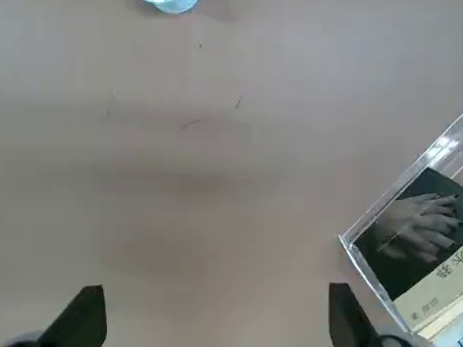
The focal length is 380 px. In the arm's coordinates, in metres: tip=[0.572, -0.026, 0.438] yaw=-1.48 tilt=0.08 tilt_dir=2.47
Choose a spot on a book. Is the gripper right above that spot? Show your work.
Book: pixel (429, 229)
Where the gripper would land: (252, 140)
Offset right in the image ≈ 0.230 m
Offset up in the image ≈ -0.101 m
Image right, in the arm's axes = (cos(yaw), sin(yaw)) = (cos(-1.48), sin(-1.48)) = (0.091, -0.996)
Image up, in the arm's axes = (-sin(yaw), cos(yaw)) = (0.996, 0.091)
Move = offset right · image right + offset up · image up = 0.230 · (0.091, -0.996) + (-0.101) · (0.996, 0.091) = (-0.080, -0.238) m
New position = tip + move = (0.572, -0.026) + (-0.080, -0.238) = (0.492, -0.264) m
Length of the move = √((-0.080)² + (-0.238)²) = 0.251 m
Lined up (within 0.02 m)? 0.251 ≥ 0.02, so no
